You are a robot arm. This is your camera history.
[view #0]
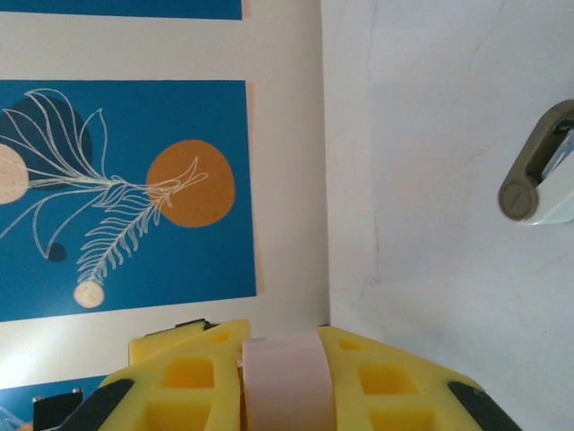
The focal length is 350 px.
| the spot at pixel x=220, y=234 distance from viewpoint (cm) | 68 |
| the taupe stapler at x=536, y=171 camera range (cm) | 19 |
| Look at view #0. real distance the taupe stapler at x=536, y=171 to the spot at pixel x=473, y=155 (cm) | 8 |
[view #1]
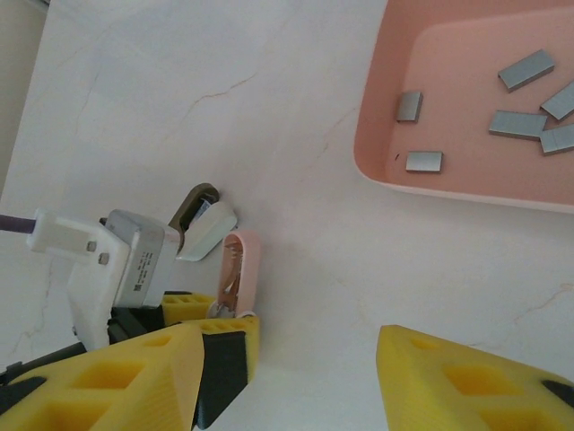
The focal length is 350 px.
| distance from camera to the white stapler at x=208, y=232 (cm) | 27 |
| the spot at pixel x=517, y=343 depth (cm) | 18 |
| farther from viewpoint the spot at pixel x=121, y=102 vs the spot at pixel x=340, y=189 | spot at pixel x=121, y=102 |
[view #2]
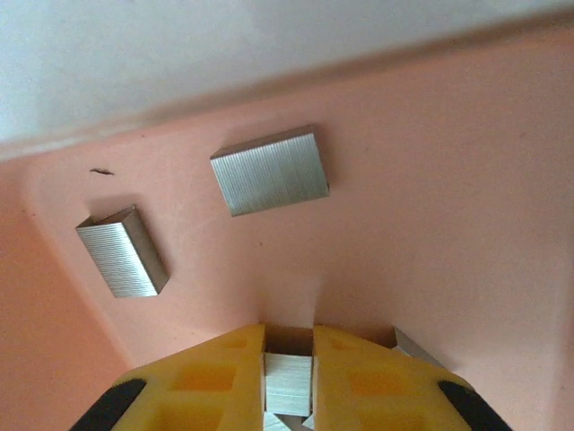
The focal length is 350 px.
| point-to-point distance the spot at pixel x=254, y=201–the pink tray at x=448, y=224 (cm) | 4 |
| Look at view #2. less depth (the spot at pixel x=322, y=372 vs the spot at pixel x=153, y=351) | spot at pixel x=322, y=372 |
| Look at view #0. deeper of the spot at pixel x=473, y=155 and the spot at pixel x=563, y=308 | spot at pixel x=473, y=155 |
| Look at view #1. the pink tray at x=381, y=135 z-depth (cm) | 22 |
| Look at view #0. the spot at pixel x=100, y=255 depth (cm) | 64 |
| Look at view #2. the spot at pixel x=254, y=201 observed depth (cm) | 7 |
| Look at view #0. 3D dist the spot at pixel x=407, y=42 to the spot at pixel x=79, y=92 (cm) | 55 |
